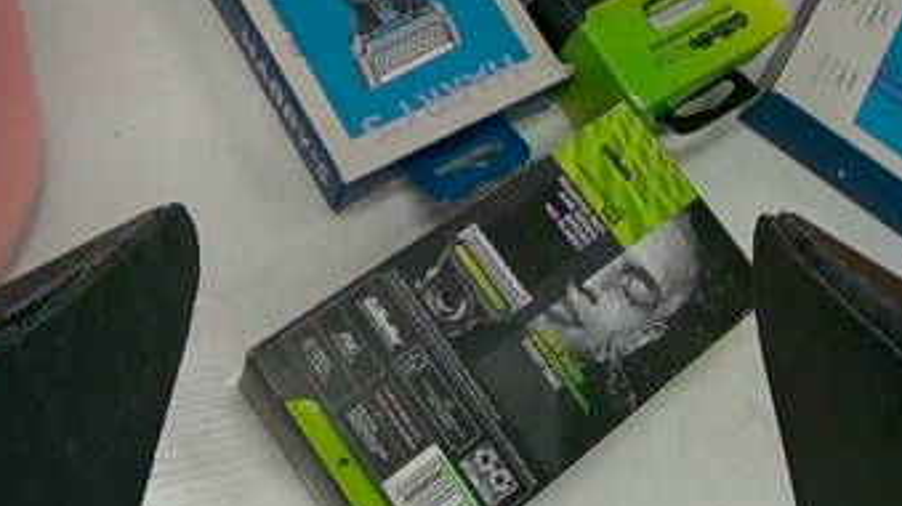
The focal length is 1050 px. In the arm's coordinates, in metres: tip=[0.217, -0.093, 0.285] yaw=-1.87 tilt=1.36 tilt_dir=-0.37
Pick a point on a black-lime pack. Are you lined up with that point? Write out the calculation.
Black-lime pack: pixel (456, 376)
Going straight down, the gripper lands at: (295, 455)
Error right in the image ≈ 0.051 m
Error up in the image ≈ 0.027 m
Image right, in the arm's axes = (cos(yaw), sin(yaw)) = (cos(-1.87), sin(-1.87)) = (-0.295, -0.956)
Image up, in the arm's axes = (-sin(yaw), cos(yaw)) = (0.956, -0.295)
Move = error right * image right + error up * image up = 0.051 * (-0.295, -0.956) + 0.027 * (0.956, -0.295) = (0.011, -0.057) m
Goal = tip + move = (0.217, -0.093) + (0.011, -0.057) = (0.228, -0.150) m
Length of the move = sqrt(0.011^2 + (-0.057)^2) = 0.058 m
Lined up (within 0.02 m)? 0.058 >= 0.02, so no
